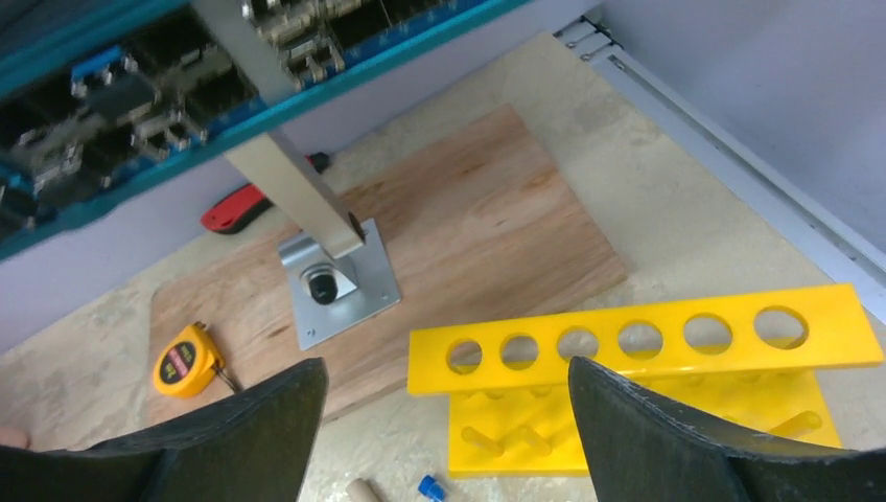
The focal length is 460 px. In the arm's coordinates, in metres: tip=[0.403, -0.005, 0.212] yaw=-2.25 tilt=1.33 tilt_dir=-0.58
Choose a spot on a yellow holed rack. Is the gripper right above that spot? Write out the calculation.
Yellow holed rack: pixel (493, 389)
Spot straight below the gripper: (546, 459)
Error right in the picture: about -0.013 m
Error up in the picture: about 0.026 m
Picture right, in the arm's axes = (cos(yaw), sin(yaw)) = (cos(-2.25), sin(-2.25)) = (-0.628, -0.778)
Picture up, in the arm's axes = (-sin(yaw), cos(yaw)) = (0.778, -0.628)
Move = error right * picture right + error up * picture up = -0.013 * (-0.628, -0.778) + 0.026 * (0.778, -0.628) = (0.028, -0.006) m
New position = tip + move = (0.403, -0.005) + (0.028, -0.006) = (0.431, -0.011) m
Distance to move = sqrt(0.028^2 + (-0.006)^2) = 0.029 m
Lined up (within 0.02 m)? 0.029 >= 0.02, so no
